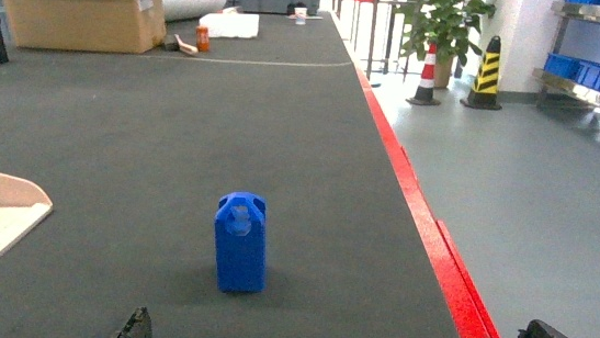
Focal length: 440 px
Aligning the TCP with the red edge strip at <475, 327> requires a shift to the right.
In this image, the depth of the red edge strip at <475, 327> is roughly 15.5 in.
